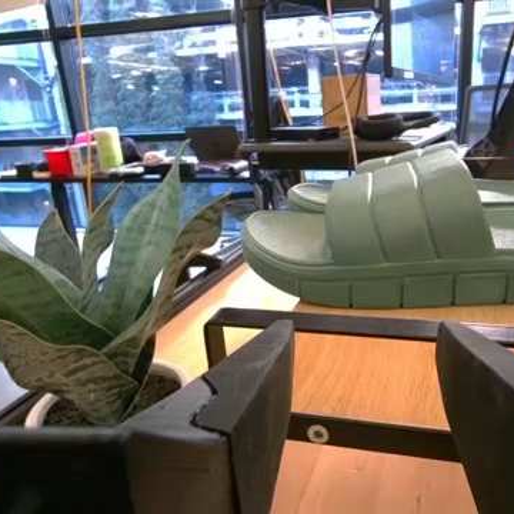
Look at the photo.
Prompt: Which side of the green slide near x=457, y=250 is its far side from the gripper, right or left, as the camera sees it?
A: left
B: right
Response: B

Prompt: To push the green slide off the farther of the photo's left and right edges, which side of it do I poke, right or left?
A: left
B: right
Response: B

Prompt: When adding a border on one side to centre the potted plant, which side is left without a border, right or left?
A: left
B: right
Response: B

